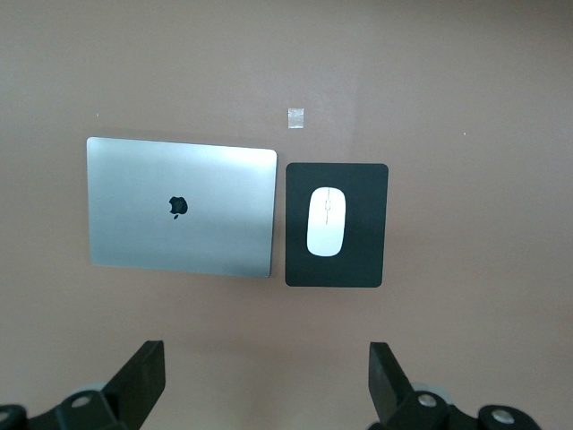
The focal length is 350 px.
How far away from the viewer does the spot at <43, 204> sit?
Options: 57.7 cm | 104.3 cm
57.7 cm
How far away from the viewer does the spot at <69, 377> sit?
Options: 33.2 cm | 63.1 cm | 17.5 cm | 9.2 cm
63.1 cm
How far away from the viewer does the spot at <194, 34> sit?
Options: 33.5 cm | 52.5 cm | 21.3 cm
52.5 cm
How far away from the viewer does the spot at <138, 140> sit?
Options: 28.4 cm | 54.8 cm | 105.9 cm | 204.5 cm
54.8 cm
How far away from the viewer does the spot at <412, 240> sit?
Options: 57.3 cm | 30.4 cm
57.3 cm
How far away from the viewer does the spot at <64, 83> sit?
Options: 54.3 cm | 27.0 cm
54.3 cm
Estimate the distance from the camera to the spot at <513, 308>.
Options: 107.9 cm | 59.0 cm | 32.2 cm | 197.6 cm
59.0 cm
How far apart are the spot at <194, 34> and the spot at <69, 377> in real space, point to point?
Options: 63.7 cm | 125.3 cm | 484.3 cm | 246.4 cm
63.7 cm
